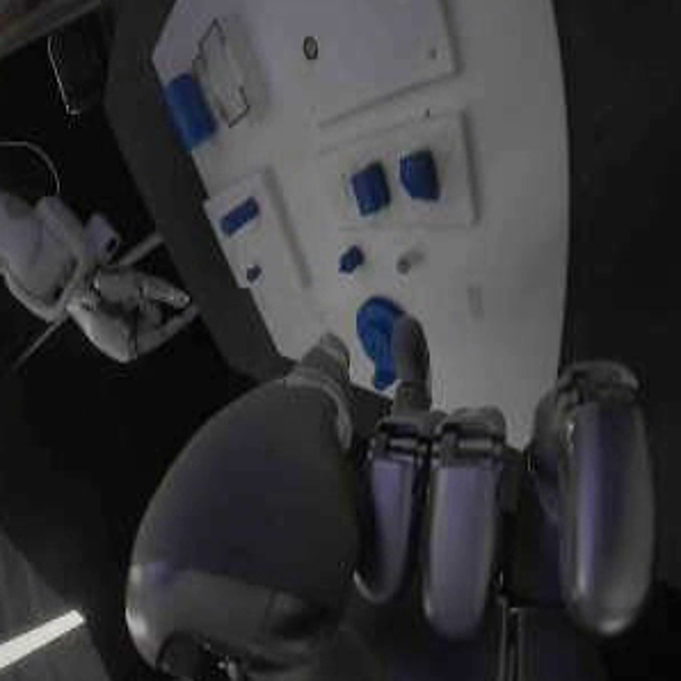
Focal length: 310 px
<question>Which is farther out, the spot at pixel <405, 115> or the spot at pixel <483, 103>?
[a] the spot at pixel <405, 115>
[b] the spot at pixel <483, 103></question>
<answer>[a] the spot at pixel <405, 115></answer>
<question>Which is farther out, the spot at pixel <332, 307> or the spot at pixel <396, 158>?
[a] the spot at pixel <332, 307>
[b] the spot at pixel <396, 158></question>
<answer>[a] the spot at pixel <332, 307></answer>
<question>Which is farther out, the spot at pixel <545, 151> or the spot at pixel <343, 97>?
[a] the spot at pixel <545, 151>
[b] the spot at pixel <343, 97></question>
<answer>[b] the spot at pixel <343, 97></answer>
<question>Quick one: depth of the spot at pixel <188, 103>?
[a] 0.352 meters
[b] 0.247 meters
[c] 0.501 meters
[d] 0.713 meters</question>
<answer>[b] 0.247 meters</answer>
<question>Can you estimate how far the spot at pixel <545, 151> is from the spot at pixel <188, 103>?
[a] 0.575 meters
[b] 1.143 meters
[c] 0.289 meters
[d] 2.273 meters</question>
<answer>[c] 0.289 meters</answer>
